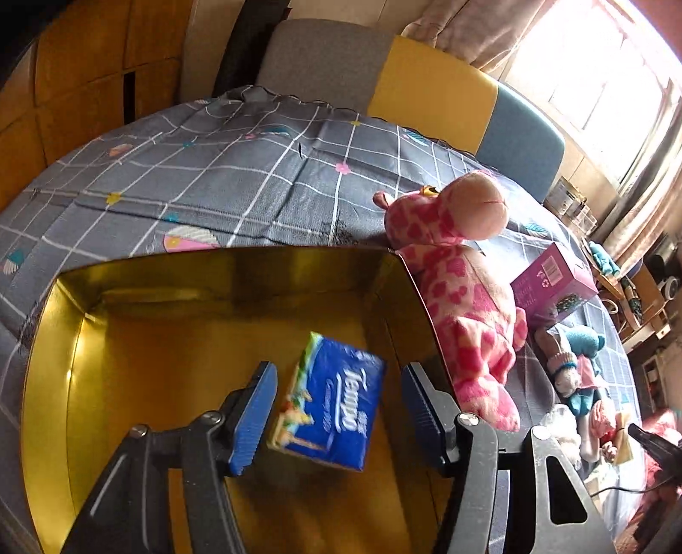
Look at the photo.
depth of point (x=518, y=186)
roughly 24.8 inches
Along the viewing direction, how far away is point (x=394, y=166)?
roughly 18.7 inches
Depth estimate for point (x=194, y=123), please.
roughly 18.1 inches
